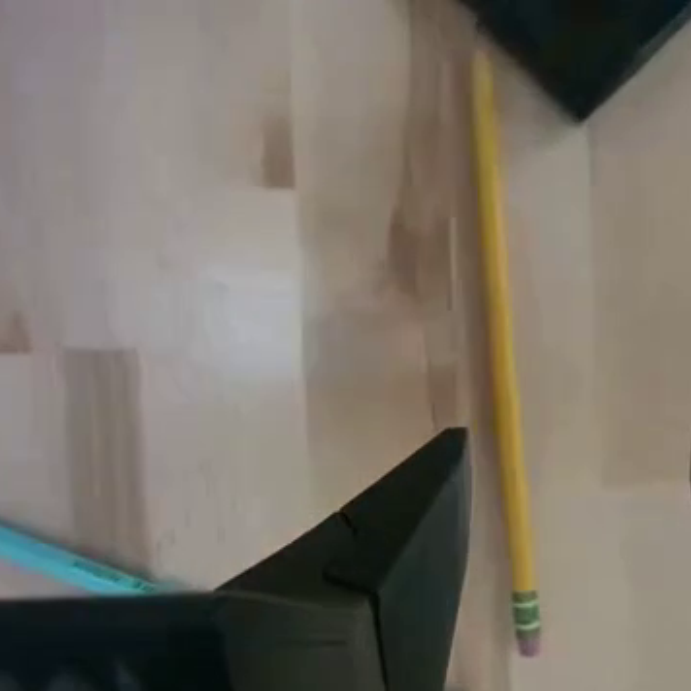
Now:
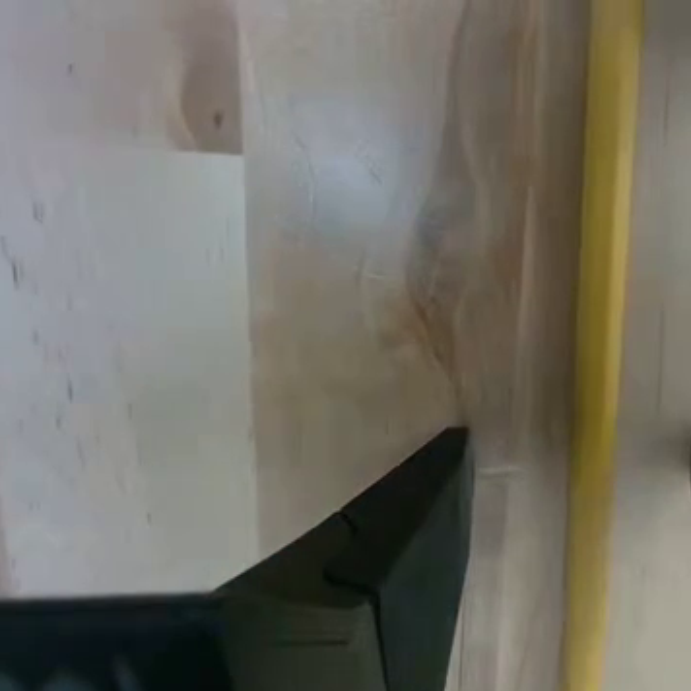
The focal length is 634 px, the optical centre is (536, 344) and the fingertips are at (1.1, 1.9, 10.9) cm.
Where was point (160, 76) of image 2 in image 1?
[247, 141]
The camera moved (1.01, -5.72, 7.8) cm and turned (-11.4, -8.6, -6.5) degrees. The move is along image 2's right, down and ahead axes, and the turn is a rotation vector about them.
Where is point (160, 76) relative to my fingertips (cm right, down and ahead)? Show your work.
Same point in image 1: (247, 141)
Lens distortion: small
Without the rotation = (247, 141) rotated by (11.4, 8.6, 6.5) degrees = (367, -22)
Parallax in x = 367 - 160 = 207 px
Pixels from centre = 367 - 536 = -169 px
Depth = (focal length * move right - pixels from centre * move ahead) / parallax = (634 * 1.01 - (-169) * 7.8) / 207 = (640.34 - (-1318.2)) / 207 = 1958.54 / 207 = 9.5 cm
Right of the camera = (x - centre x) * depth / focal length = (160 - 536) * 9.5 / 634 = -5.6 cm
Down from the camera = (y - centre y) * depth / focal length = (76 - 344) * 9.5 / 634 = -4.0 cm
Offset = (right, down, depth) - fingertips = (-5.6, -4.0, 9.5) - (1.1, 1.9, 10.9) = (-6.7, -5.9, -1.4) cm
Would the fingertips close on that exact spot? no
